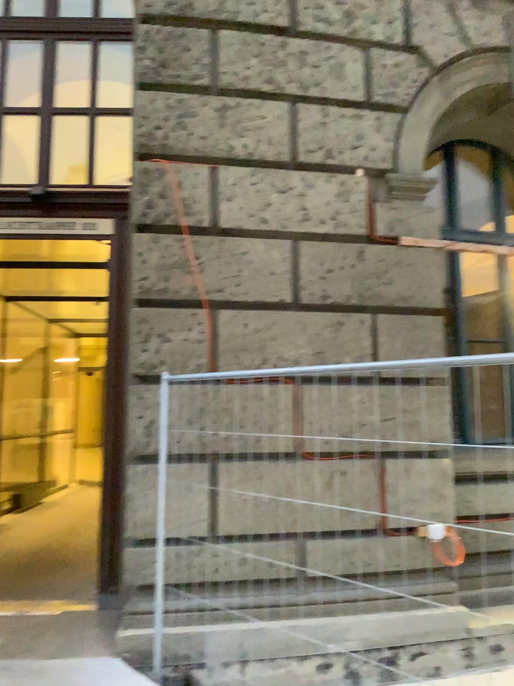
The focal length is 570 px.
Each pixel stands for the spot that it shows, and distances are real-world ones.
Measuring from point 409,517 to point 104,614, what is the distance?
2.18 m

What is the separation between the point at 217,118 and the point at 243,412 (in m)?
2.07

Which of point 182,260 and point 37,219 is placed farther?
point 37,219

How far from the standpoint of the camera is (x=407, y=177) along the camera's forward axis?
4.19m

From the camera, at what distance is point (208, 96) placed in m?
4.03

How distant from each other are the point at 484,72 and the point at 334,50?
1247 millimetres

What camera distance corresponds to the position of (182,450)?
12.1 feet

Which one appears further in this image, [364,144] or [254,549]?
[364,144]

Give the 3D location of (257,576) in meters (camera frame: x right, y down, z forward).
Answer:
(0.01, 1.51, 3.58)

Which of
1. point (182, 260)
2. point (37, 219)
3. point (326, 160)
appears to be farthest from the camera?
point (37, 219)

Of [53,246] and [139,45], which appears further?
[53,246]

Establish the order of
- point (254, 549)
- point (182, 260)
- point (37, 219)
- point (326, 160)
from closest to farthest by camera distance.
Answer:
point (254, 549), point (182, 260), point (326, 160), point (37, 219)

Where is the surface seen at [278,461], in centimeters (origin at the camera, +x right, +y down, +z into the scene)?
(14, 79, 361)

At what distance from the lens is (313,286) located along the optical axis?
13.0ft

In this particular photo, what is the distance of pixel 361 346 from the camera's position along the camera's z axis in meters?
3.96

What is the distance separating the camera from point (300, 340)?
3893 mm

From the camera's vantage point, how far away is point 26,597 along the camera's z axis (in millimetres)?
4254

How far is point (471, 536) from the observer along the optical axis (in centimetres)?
405

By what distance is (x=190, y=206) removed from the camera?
153 inches

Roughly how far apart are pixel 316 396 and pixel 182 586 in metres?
1.48

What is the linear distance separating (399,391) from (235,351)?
1161 mm

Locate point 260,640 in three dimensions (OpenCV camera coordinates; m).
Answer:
(0.02, 1.76, 3.29)

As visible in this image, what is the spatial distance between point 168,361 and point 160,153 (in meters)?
1.44
